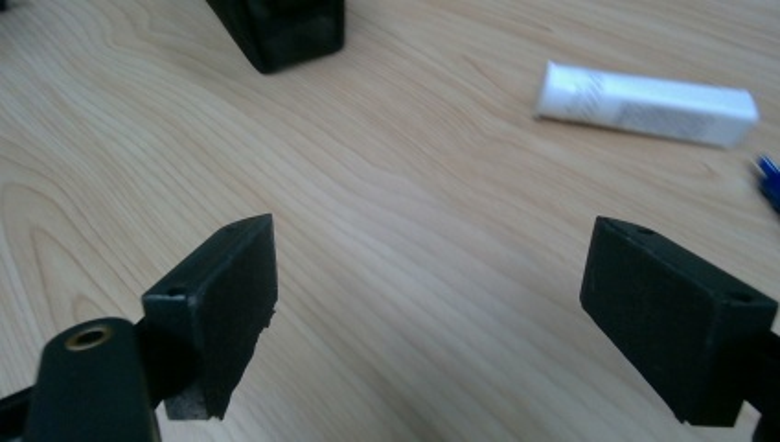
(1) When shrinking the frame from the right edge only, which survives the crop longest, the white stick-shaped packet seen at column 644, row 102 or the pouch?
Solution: The pouch.
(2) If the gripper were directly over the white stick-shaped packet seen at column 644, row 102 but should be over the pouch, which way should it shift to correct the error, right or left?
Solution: Left.
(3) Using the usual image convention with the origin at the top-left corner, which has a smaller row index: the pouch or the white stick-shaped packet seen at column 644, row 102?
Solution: The pouch.
